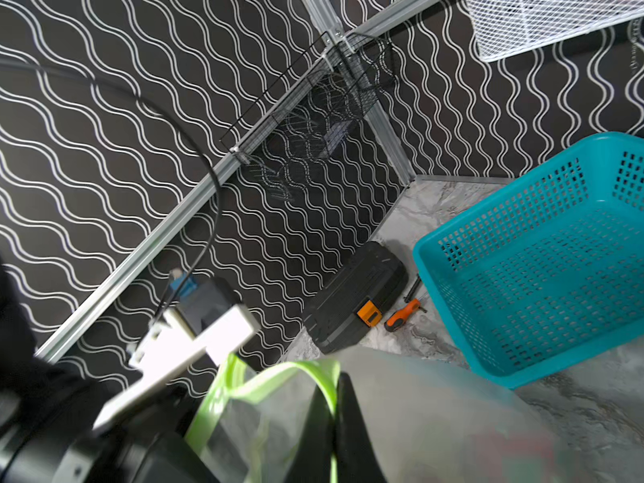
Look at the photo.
Give me the direct distance from the spot at pixel (x=126, y=268) to the spot at pixel (x=413, y=183). [inches]
=> 29.3 inches
How far off is the spot at pixel (x=75, y=347) from whoever took this picture, in inches?
=> 20.9 inches
Camera-to-spot at pixel (x=142, y=90) range, in inches?
=> 19.9 inches
What's the extra depth of the spot at pixel (x=226, y=256) beyond the spot at pixel (x=446, y=53), in inches?
=> 4.8 inches
What depth would a depth sensor at the camera report for the spot at pixel (x=226, y=128), in inches?
=> 23.1 inches
